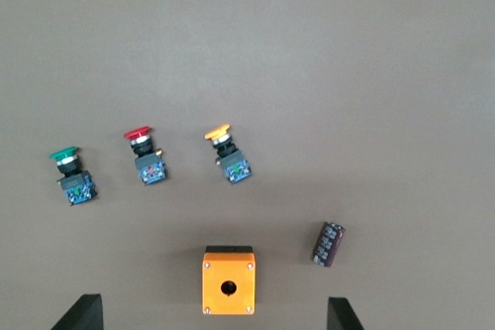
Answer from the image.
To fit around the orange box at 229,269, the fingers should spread 7.2 centimeters.
